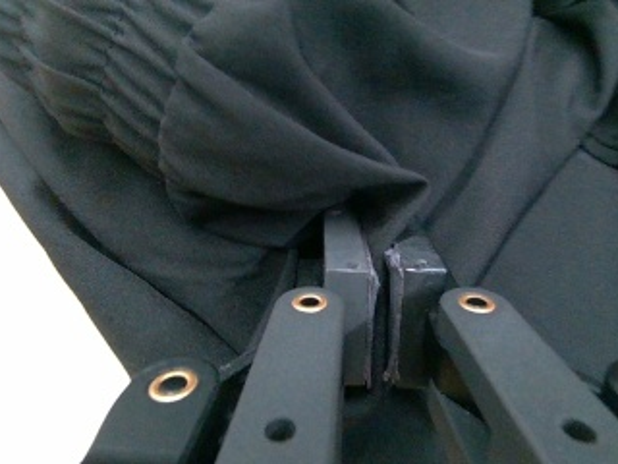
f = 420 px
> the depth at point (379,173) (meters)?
0.094
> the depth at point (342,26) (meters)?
0.096
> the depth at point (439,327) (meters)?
0.070
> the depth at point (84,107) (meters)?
0.104
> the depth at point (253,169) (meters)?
0.096
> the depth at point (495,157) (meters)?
0.135
